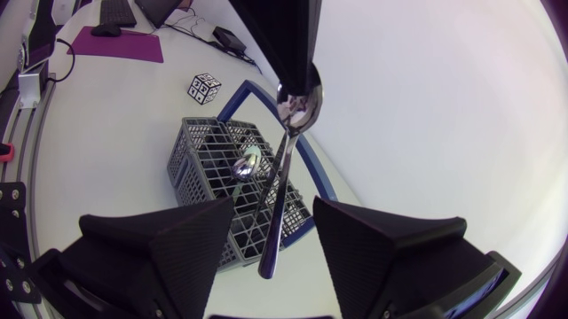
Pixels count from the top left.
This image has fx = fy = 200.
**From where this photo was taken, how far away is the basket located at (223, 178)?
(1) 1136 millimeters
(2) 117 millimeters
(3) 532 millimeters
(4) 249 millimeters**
4

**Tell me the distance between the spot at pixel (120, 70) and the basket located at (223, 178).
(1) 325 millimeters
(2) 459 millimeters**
2

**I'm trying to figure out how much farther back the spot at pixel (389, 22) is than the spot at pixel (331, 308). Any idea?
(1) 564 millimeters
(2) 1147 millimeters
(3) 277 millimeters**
3

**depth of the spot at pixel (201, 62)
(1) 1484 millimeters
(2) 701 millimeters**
2

